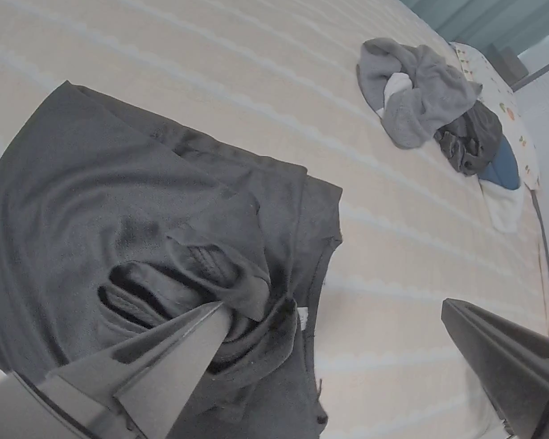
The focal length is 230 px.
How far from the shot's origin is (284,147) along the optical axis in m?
0.233

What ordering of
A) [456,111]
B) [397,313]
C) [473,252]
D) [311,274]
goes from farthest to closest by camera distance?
[473,252] → [456,111] → [397,313] → [311,274]

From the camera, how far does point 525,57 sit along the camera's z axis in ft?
2.054

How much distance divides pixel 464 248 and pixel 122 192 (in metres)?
0.448

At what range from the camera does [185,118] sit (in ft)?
0.675

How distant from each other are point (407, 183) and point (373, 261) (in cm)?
13.5

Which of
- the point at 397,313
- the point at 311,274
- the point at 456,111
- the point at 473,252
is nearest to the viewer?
the point at 311,274

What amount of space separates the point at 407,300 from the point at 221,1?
0.484 metres

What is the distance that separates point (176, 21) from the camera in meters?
0.226

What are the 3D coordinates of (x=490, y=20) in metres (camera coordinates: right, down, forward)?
(1.175, -1.159, 0.642)

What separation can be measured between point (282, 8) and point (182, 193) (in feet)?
1.190

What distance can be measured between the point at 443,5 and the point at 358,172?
1.457m

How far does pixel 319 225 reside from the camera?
0.209 metres

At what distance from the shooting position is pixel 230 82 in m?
0.231

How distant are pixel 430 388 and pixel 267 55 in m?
0.474

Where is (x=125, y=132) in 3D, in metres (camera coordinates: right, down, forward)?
(-0.125, -0.066, 0.173)

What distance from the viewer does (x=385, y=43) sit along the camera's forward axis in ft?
1.024

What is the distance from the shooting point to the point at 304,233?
203 mm

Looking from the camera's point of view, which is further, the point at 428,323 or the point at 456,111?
the point at 456,111

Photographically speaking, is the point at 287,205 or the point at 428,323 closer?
the point at 287,205

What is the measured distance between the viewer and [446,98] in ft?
0.849

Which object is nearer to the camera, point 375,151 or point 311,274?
point 311,274

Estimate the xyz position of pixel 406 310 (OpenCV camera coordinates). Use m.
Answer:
(0.147, 0.110, 0.232)
